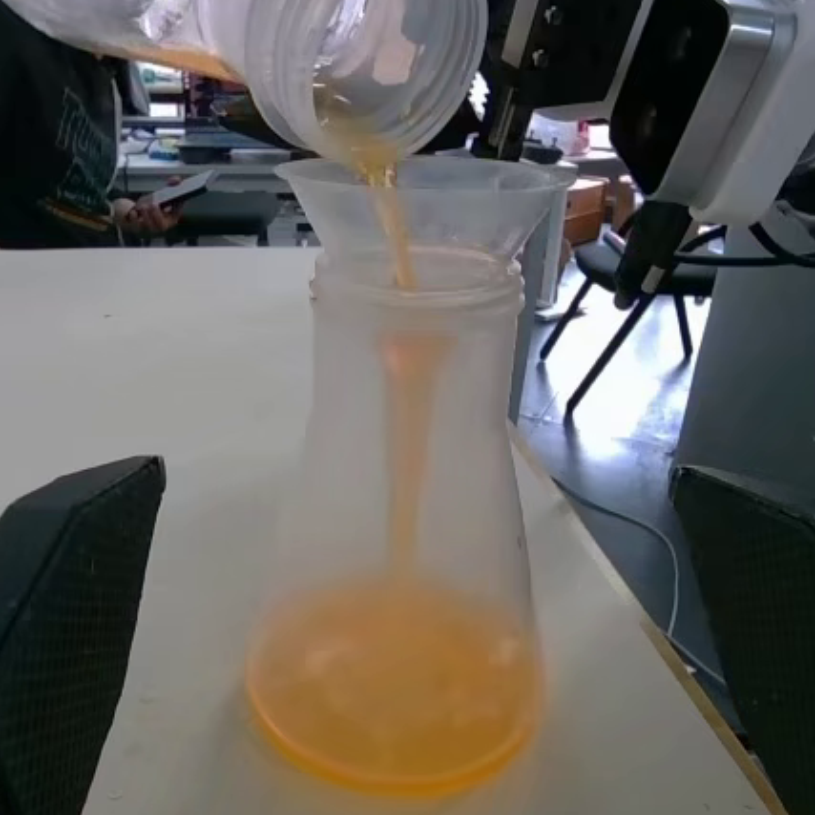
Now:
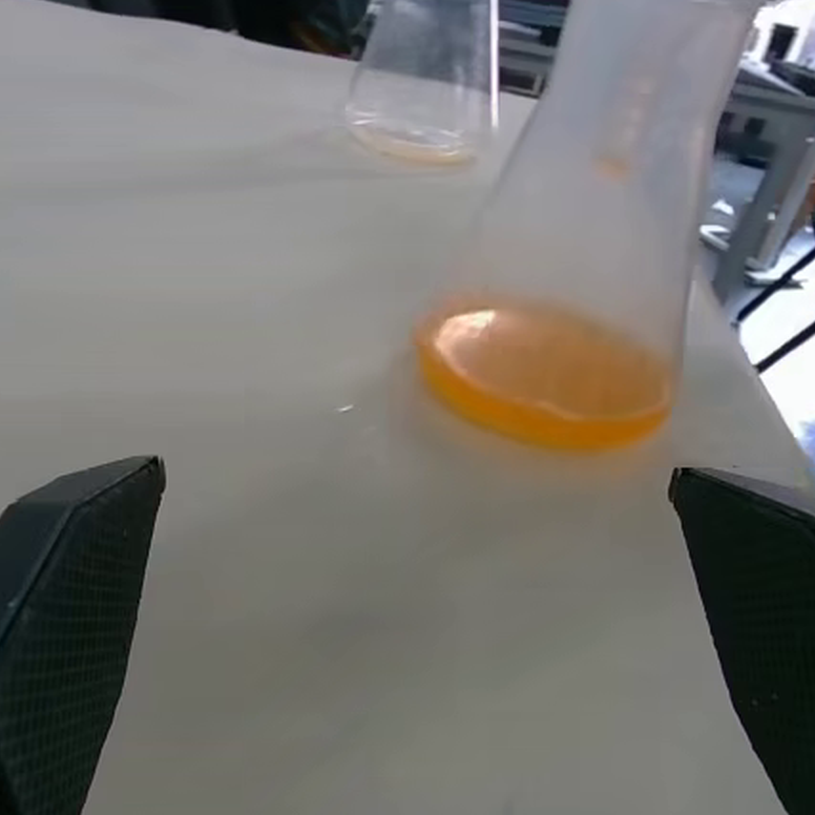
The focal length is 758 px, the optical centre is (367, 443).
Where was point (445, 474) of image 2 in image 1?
[246, 770]
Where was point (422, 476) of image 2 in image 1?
[221, 783]
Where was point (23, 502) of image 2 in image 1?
on the gripper
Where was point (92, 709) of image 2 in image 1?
on the gripper
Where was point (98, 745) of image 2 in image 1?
on the gripper
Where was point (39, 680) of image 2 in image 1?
on the gripper
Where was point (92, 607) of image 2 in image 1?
on the gripper
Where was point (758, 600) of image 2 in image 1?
on the gripper
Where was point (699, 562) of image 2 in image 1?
on the gripper
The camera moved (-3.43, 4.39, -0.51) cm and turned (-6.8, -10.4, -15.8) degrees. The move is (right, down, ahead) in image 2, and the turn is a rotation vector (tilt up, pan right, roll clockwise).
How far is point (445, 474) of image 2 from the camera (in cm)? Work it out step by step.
Same point in image 1: (246, 770)
Lens distortion: small
With the camera's turn undone = (246, 770) rotated by (6.8, 10.4, 15.8) degrees = (318, 640)
Parallax in y = 640 - 474 = 166 px
Pixels from centre = 640 - 443 = 197 px
Depth = (focal length * move down - pixels from centre * move ahead) / parallax = (758 * 4.39 - 197 * (-0.51)) / 166 = (3327.62 - (-100.47)) / 166 = 3428.09 / 166 = 20.7 cm
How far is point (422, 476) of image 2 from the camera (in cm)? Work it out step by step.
Same point in image 1: (221, 783)
Lens distortion: small
With the camera's turn undone = (221, 783) rotated by (6.8, 10.4, 15.8) degrees = (293, 643)
Parallax in y = 643 - 476 = 167 px
Pixels from centre = 643 - 443 = 200 px
Depth = (focal length * move down - pixels from centre * move ahead) / parallax = (758 * 4.39 - 200 * (-0.51)) / 167 = (3327.62 - (-102)) / 167 = 3429.62 / 167 = 20.5 cm
